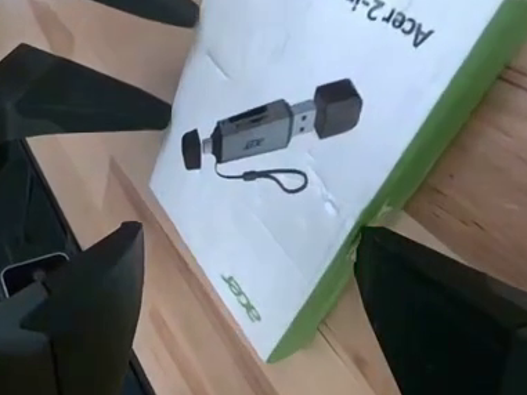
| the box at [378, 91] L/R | right |
